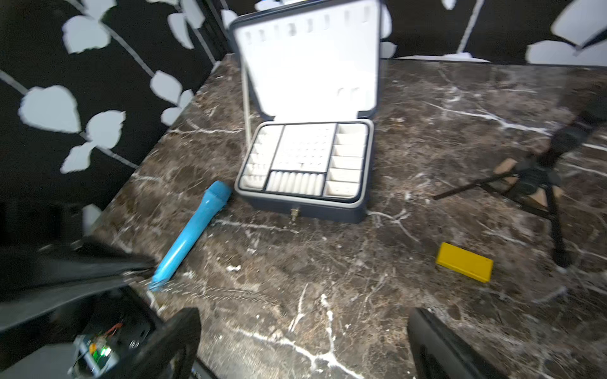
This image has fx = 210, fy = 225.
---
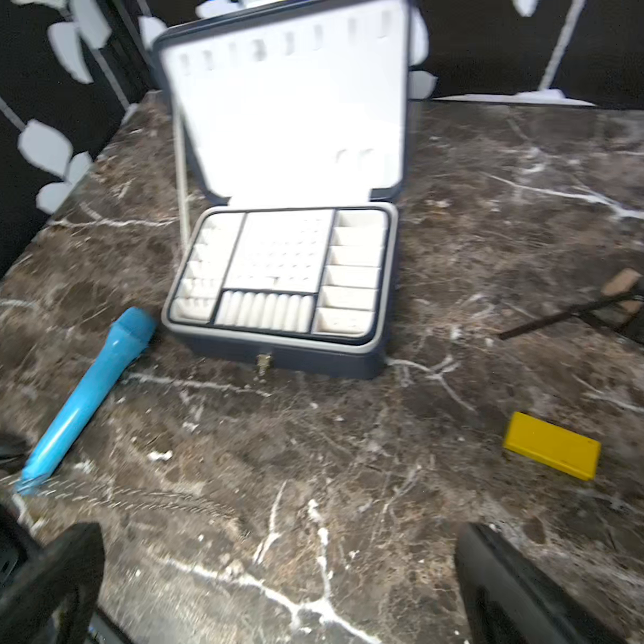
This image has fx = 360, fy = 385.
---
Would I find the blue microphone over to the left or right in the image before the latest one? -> Left.
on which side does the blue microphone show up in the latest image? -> Left.
